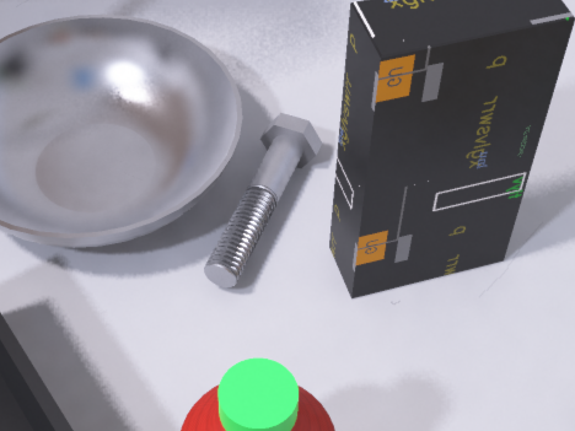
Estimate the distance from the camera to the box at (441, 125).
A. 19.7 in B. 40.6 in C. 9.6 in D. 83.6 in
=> A
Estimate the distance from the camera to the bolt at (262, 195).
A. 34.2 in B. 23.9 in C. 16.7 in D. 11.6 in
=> B
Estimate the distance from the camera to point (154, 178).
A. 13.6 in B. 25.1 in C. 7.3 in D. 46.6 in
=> B
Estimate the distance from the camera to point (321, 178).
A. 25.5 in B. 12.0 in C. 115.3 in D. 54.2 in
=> A
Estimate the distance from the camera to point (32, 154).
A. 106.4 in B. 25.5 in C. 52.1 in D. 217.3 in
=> B
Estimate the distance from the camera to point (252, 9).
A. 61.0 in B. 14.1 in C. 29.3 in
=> C
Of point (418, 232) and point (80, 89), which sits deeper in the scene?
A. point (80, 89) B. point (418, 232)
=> A
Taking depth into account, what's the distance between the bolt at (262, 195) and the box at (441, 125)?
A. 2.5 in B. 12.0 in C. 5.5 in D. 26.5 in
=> C
